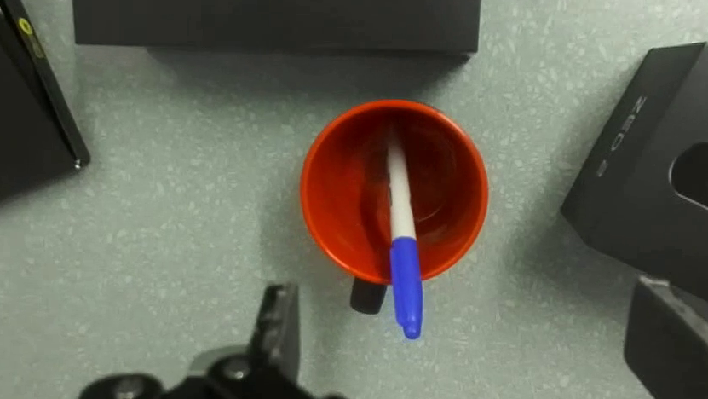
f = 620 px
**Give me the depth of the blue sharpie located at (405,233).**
approx. 29.7 cm

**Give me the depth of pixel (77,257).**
approx. 42.6 cm

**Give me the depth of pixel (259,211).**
approx. 40.0 cm

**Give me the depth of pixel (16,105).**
approx. 37.7 cm

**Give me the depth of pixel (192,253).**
approx. 41.3 cm

